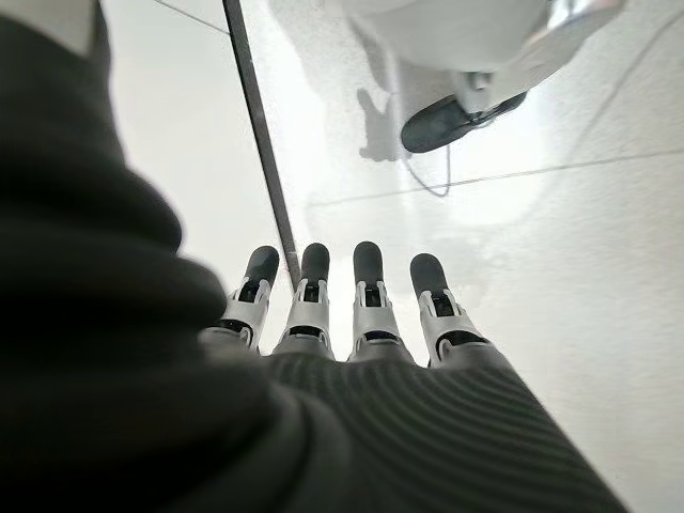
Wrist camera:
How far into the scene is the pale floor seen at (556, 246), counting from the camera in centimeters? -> 55.4
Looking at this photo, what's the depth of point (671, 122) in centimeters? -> 45.7
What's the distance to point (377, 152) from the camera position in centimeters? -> 58.1
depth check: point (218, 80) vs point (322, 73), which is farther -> point (322, 73)
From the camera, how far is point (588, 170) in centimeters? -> 50.9
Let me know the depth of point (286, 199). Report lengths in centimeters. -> 64.3
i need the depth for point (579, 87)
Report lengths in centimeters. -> 48.0
